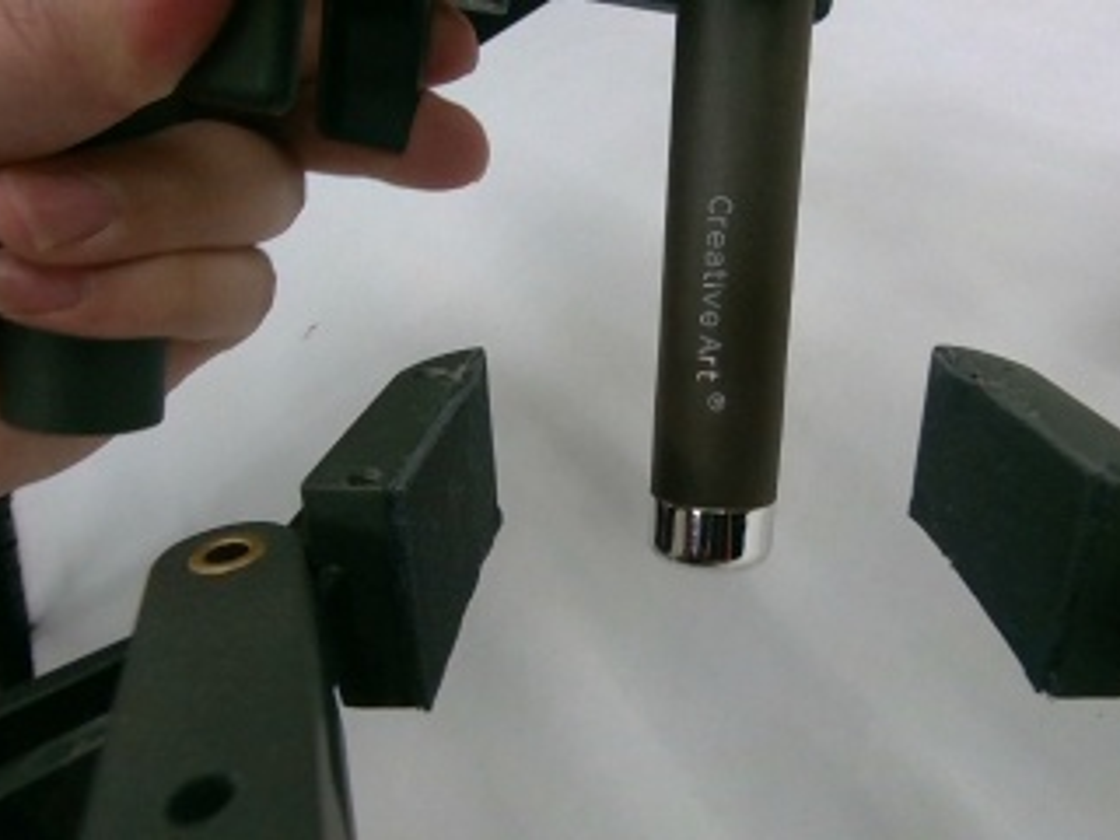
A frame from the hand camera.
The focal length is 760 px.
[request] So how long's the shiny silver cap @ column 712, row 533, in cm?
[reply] 1.6 cm
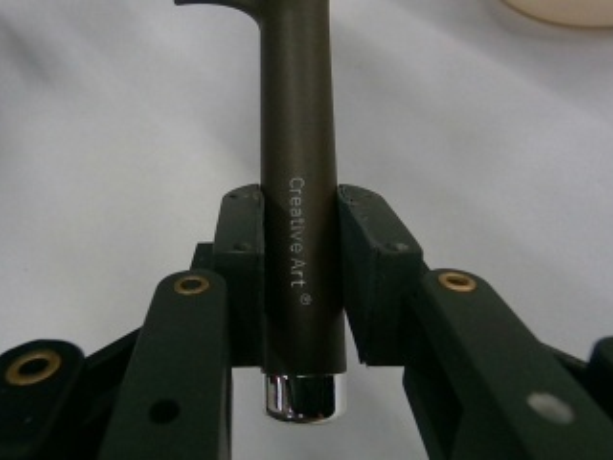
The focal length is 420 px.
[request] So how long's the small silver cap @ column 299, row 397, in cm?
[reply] 1.4 cm
